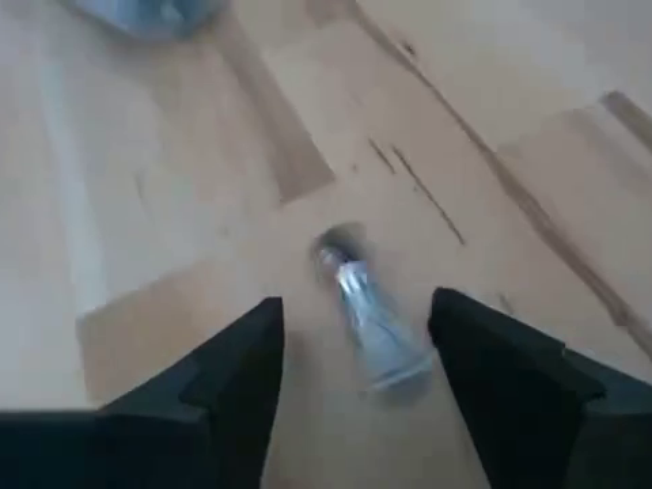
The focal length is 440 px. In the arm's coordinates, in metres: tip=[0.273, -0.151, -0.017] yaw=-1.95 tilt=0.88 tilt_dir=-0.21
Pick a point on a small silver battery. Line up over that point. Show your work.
Small silver battery: pixel (367, 326)
Where the gripper would land: (363, 320)
Offset right in the picture: about 0.001 m
Offset up in the picture: about -0.001 m
Picture right, in the arm's axes = (cos(yaw), sin(yaw)) = (cos(-1.95), sin(-1.95)) = (-0.370, -0.929)
Picture up, in the arm's axes = (-sin(yaw), cos(yaw)) = (0.929, -0.370)
Move = offset right * picture right + offset up * picture up = 0.001 * (-0.370, -0.929) + (-0.001) * (0.929, -0.370) = (-0.001, -0.001) m
Goal = tip + move = (0.273, -0.151) + (-0.001, -0.001) = (0.272, -0.152) m
Length of the move = sqrt((-0.001)^2 + (-0.001)^2) = 0.001 m
Lined up before the move (within 0.02 m)? 0.001 < 0.02, so yes
